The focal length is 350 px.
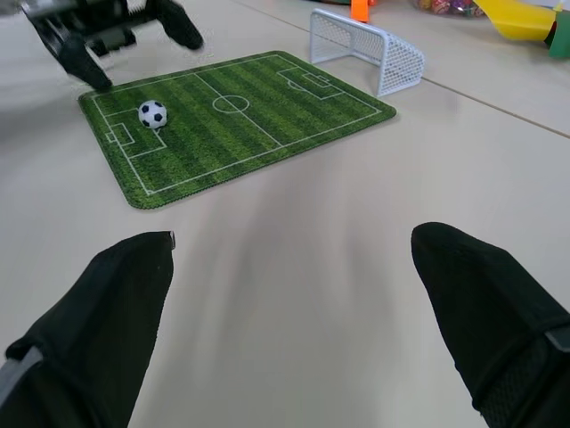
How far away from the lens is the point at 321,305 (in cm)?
16.6

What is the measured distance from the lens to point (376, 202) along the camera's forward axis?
8.70 inches

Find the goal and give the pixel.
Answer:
[367,50]

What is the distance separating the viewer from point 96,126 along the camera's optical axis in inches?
11.47

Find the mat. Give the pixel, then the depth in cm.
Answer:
(259, 124), 29.1 cm

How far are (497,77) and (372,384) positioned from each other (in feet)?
1.212

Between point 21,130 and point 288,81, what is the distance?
241 mm

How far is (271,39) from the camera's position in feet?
1.488

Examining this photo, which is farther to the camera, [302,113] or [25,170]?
[302,113]

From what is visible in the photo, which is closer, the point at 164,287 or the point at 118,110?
the point at 164,287

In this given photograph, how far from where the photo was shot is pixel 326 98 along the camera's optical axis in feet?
1.066

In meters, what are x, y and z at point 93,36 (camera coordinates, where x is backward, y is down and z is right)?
(-0.288, -0.146, -0.155)

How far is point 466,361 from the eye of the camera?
76 millimetres

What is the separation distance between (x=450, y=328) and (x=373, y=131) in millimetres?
226

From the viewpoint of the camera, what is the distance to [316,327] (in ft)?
0.517

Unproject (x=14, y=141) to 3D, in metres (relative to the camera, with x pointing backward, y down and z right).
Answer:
(-0.277, -0.057, -0.213)

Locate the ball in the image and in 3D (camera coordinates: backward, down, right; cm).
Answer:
[151, 113], at (-28.4, -8.0, -10.4)

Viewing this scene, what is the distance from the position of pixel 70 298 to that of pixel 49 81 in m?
0.388

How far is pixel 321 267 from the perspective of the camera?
0.183 m

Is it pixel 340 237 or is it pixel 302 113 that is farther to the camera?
pixel 302 113
